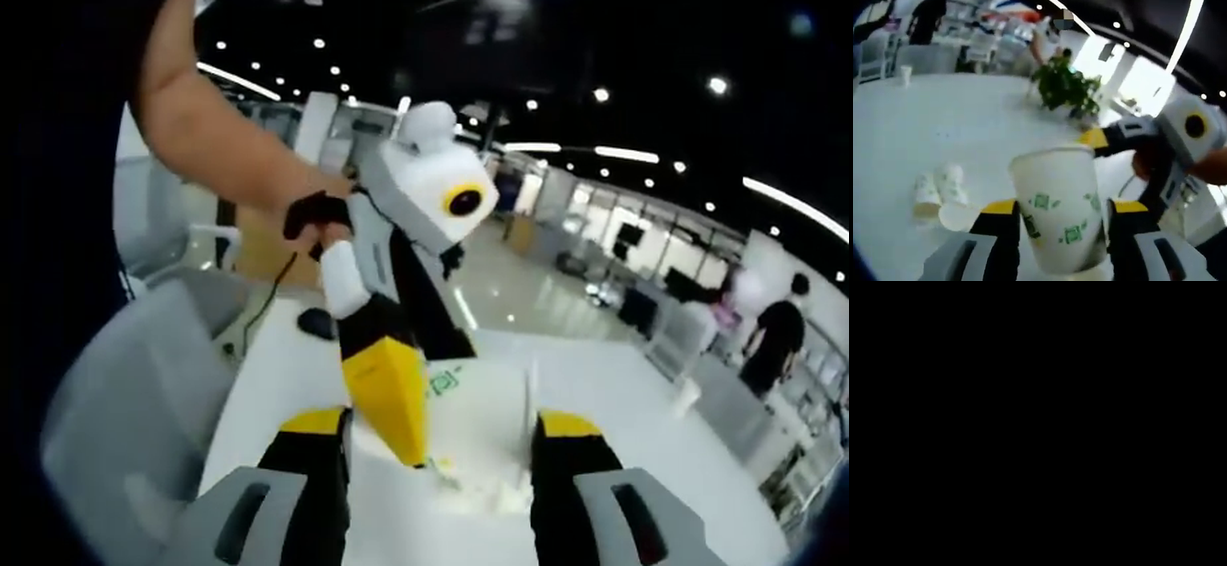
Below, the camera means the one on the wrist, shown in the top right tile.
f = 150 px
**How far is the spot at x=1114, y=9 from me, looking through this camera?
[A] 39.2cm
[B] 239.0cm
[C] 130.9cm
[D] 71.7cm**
[B] 239.0cm

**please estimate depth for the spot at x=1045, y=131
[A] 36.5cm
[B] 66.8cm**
[B] 66.8cm

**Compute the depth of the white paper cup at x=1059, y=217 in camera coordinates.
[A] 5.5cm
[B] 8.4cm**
[B] 8.4cm

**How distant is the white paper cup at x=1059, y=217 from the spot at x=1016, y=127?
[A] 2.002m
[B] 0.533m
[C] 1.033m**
[B] 0.533m

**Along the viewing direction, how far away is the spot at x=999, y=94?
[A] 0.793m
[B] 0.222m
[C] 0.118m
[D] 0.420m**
[A] 0.793m

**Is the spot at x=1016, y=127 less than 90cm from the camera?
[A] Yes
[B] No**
[A] Yes

